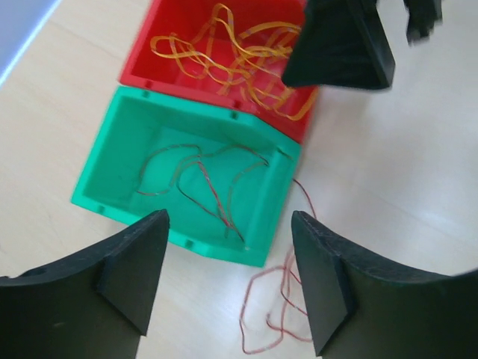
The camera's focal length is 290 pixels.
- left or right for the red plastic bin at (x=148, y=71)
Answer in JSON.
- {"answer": "left"}
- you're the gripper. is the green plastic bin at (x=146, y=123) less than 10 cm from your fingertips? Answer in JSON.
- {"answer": false}
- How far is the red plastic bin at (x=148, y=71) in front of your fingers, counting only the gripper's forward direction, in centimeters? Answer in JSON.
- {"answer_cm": 19.0}
